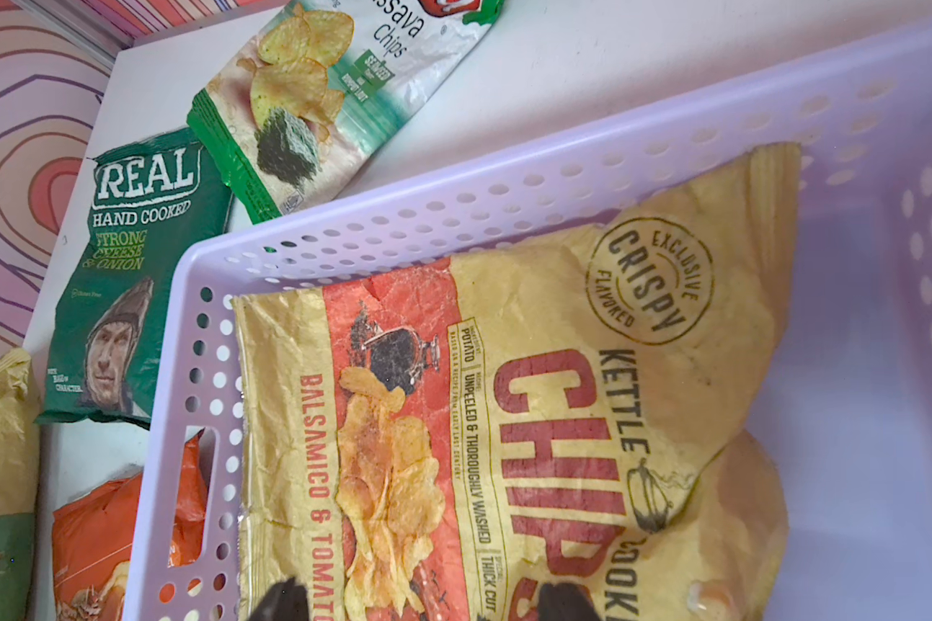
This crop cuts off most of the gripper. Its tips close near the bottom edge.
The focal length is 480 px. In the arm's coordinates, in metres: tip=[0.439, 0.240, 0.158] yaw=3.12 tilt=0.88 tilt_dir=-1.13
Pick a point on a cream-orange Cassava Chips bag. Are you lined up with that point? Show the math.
Cream-orange Cassava Chips bag: pixel (500, 439)
Where the gripper would land, going straight down: (571, 556)
Offset right in the image ~ -0.029 m
Offset up in the image ~ 0.043 m
Image right, in the arm's axes = (cos(yaw), sin(yaw)) = (cos(3.12), sin(3.12)) = (-1.000, 0.022)
Image up, in the arm's axes = (-sin(yaw), cos(yaw)) = (-0.022, -1.000)
Move = offset right * image right + offset up * image up = -0.029 * (-1.000, 0.022) + 0.043 * (-0.022, -1.000) = (0.028, -0.044) m
Goal = tip + move = (0.439, 0.240) + (0.028, -0.044) = (0.467, 0.196) m
Length of the move = sqrt(0.028**2 + (-0.044)**2) = 0.052 m
Lined up (within 0.02 m)? 0.052 >= 0.02, so no
